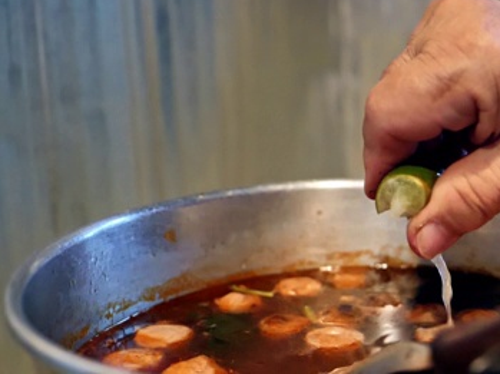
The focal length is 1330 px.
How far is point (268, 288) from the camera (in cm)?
65.0
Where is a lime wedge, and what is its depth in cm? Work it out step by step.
Position in the image: (406, 191)
Edge pixels: (377, 208), (436, 172)
Span in the image = √((436 - 377)² + (208 - 172)²) = 69 px
Physical span ≈ 2.9 cm
Depth = focal length · physical span / span in the image = 1330 · 2.9 / 69 = 55.9 cm
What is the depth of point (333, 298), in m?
0.644
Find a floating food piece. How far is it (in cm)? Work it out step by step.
Position in the image: (335, 338)
Edge pixels: (304, 338), (363, 340)
Span in the image = √((363 - 304)² + (340 - 338)²) = 59 px
Physical span ≈ 2.7 cm
Depth = focal length · physical span / span in the image = 1330 · 2.7 / 59 = 60.9 cm
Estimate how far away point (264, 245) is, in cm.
65.7
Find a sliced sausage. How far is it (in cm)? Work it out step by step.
Position in the image: (164, 336)
Edge pixels: (135, 337), (192, 334)
Span in the image = √((192 - 135)² + (337 - 334)²) = 57 px
Physical span ≈ 2.6 cm
Depth = focal length · physical span / span in the image = 1330 · 2.6 / 57 = 60.7 cm
